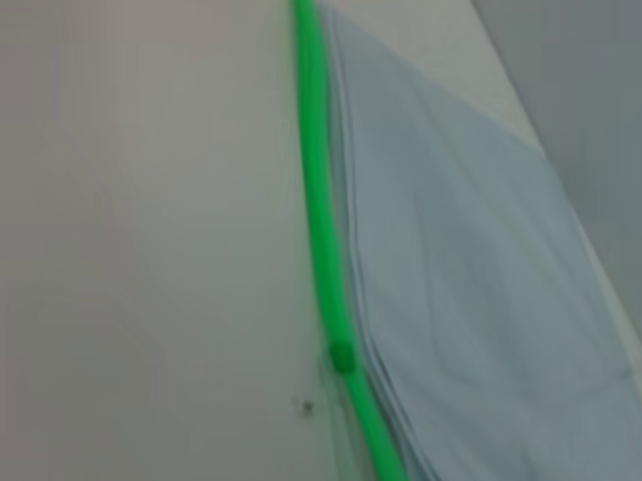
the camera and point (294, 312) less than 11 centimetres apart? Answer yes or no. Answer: no
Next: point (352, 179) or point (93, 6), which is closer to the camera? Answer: It's point (93, 6).
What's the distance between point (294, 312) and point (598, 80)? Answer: ~33.1 centimetres
